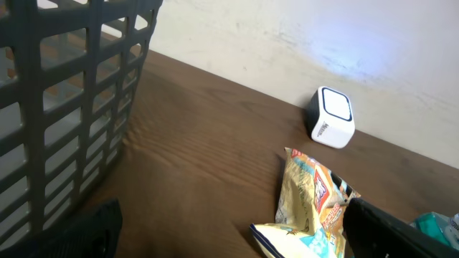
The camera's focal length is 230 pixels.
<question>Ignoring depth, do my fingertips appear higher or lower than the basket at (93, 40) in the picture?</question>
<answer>Lower</answer>
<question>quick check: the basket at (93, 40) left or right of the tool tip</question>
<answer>Left</answer>
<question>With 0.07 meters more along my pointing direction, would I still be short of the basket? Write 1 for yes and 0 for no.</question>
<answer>0</answer>
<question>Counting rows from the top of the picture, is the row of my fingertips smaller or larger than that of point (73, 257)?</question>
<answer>Smaller</answer>
